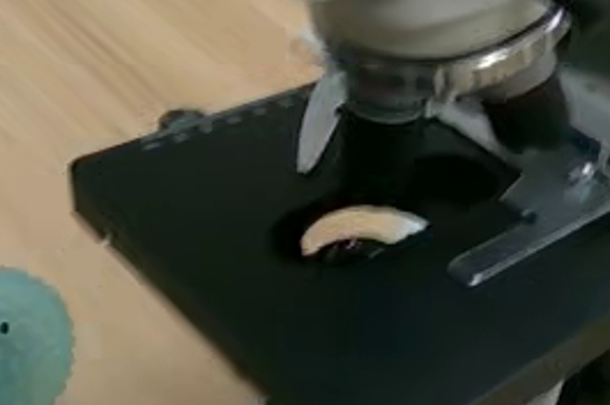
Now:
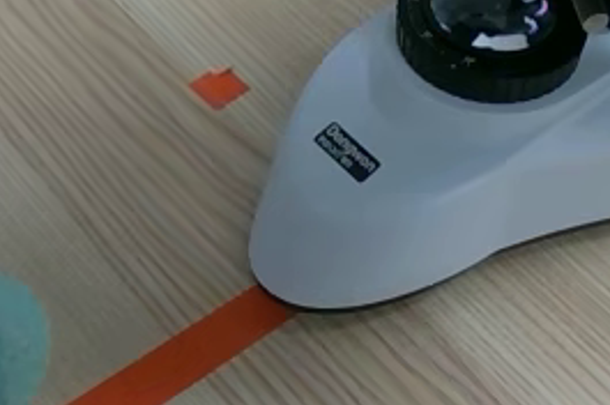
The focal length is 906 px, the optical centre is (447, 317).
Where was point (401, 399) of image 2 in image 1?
out of view
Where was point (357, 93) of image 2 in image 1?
out of view
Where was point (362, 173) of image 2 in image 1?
out of view
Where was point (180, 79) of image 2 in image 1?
out of view
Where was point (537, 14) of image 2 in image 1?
out of view
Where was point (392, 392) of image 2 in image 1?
out of view
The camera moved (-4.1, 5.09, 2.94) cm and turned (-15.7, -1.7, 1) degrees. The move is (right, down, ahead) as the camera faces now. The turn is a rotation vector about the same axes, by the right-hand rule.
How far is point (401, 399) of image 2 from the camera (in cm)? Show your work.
In image 1: out of view, so can't triangulate
Estimated depth ~ 31.5 cm
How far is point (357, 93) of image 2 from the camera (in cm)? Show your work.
In image 1: out of view, so can't triangulate
Estimated depth ~ 30.4 cm
